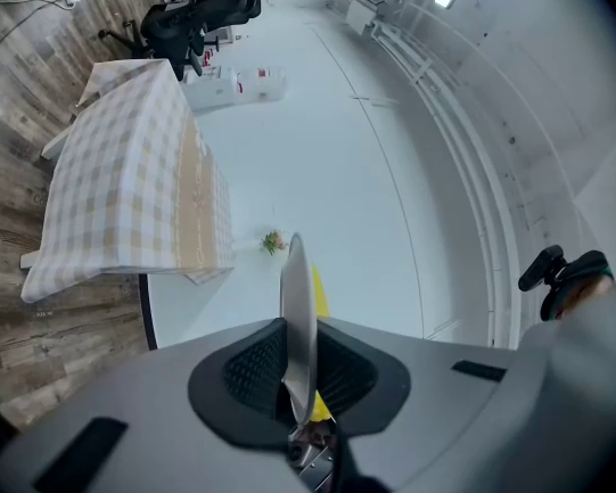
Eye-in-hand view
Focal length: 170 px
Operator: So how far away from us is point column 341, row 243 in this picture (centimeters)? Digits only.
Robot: 120.6
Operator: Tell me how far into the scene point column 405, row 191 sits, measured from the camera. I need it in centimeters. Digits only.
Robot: 138.7
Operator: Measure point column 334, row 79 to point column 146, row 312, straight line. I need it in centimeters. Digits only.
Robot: 290.4
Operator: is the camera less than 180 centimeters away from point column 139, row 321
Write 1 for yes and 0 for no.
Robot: 1
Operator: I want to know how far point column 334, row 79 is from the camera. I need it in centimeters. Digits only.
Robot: 149.1
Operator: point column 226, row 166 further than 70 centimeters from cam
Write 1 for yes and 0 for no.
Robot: 1
